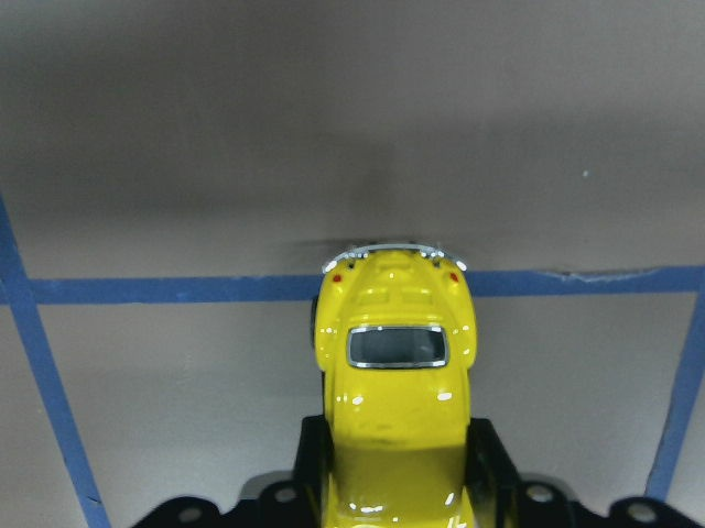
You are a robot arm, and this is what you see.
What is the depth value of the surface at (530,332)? 18.1 cm.
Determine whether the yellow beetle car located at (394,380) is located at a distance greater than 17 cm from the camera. No
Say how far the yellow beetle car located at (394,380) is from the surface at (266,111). Looks like 8.6 cm.
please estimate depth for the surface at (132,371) Looks like 19.2 cm.
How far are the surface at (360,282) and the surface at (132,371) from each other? It's about 10.4 cm.
